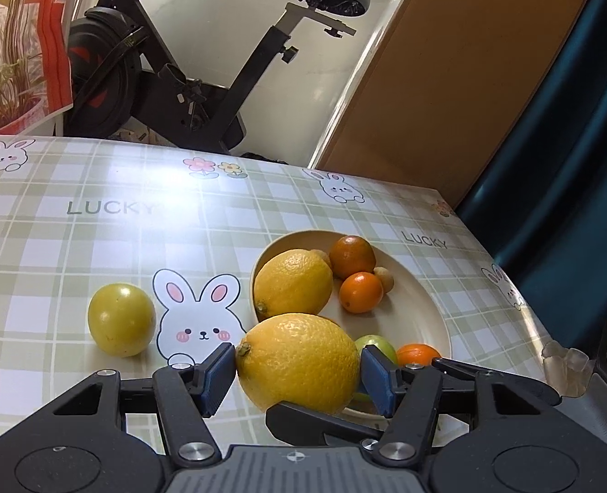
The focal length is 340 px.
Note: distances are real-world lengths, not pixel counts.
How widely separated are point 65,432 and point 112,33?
45.61 inches

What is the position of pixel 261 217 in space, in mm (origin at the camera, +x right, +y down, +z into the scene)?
(-45, -32, 367)

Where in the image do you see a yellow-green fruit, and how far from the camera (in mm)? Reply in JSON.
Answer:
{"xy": [121, 319], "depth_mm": 176}

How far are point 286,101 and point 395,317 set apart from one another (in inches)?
42.29

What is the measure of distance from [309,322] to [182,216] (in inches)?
8.61

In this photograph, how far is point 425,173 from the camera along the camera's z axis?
0.677 metres

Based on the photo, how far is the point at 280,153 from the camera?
1330 millimetres

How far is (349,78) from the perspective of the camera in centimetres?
110.2

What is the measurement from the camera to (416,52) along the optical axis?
528 mm

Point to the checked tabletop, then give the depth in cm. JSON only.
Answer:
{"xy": [75, 236], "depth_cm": 24.7}

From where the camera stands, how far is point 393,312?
0.328m

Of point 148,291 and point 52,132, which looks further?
point 52,132

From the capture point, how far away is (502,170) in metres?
0.605

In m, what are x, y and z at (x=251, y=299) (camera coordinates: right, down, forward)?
(-0.038, 0.038, 0.243)

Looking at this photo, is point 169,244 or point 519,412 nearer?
point 519,412

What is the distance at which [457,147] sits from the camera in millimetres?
626

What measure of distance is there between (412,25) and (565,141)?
0.359 metres

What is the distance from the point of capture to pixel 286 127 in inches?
49.59

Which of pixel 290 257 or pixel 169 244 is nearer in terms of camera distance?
pixel 290 257
